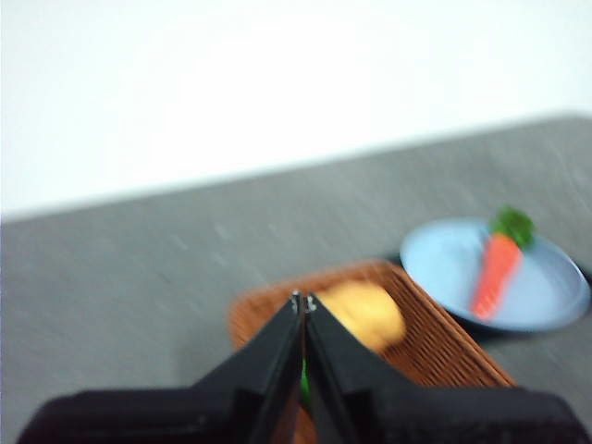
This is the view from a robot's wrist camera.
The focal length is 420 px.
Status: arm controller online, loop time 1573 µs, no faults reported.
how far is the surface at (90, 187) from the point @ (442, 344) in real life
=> 24.9 in
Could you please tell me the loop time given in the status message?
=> 1573 µs
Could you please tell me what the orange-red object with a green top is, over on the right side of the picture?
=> It is a carrot, apparently a toy one.
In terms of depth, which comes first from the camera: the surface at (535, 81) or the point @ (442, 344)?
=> The point @ (442, 344)
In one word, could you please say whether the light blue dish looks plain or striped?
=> Plain
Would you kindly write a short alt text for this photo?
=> Robot gripper above toy food on a table
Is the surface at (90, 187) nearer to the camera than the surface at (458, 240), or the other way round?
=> The surface at (458, 240)
